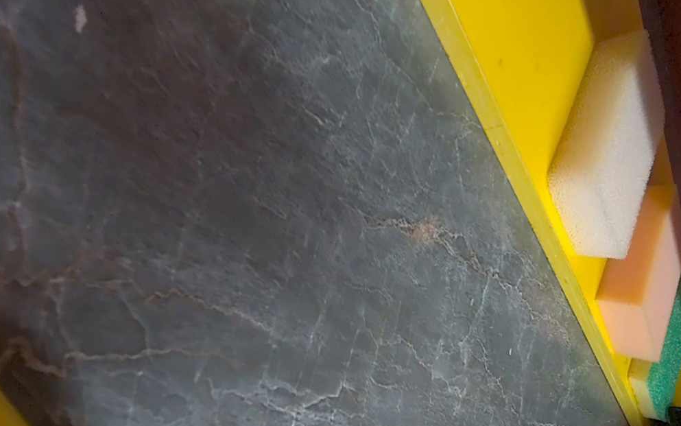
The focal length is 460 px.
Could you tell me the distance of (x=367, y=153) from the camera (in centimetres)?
17.9

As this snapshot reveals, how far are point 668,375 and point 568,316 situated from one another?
0.549 ft

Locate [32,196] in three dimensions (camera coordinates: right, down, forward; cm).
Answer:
(-6.9, -0.3, 10.5)

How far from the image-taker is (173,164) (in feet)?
0.418

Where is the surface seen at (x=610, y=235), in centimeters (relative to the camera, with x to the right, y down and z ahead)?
(15.3, 1.3, 26.3)

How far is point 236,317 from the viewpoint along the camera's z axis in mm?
140

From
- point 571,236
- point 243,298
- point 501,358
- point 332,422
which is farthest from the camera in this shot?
point 571,236

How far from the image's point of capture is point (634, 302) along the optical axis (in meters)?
0.303

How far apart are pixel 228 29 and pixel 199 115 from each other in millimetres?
26

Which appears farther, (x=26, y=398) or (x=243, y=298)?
(x=243, y=298)

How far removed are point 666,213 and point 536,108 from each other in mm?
161

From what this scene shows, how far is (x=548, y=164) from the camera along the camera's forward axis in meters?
0.259

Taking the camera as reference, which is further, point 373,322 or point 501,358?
point 501,358

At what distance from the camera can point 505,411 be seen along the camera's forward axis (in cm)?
26.0

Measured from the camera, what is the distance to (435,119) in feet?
0.684

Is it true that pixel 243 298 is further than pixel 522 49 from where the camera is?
No

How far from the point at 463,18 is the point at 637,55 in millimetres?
143

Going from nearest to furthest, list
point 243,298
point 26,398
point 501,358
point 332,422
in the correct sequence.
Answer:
point 26,398, point 243,298, point 332,422, point 501,358

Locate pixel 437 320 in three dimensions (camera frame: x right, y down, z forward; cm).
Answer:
(4.5, 4.7, 21.2)

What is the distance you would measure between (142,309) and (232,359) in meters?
0.032

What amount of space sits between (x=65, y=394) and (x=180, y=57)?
0.280 ft

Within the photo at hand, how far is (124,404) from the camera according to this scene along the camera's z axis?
117mm

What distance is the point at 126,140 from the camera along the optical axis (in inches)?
4.69
